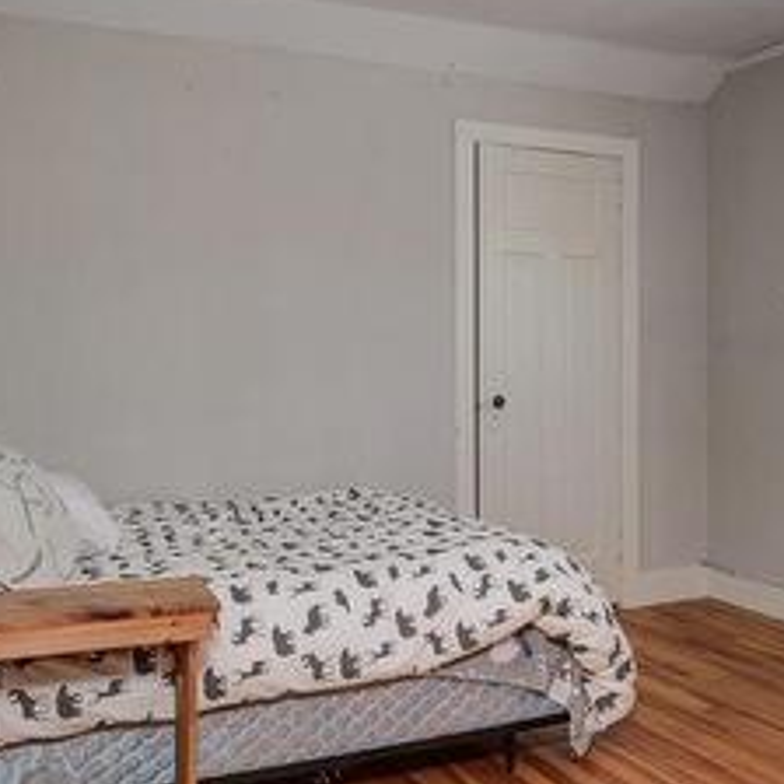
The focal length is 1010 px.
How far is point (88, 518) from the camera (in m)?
3.037
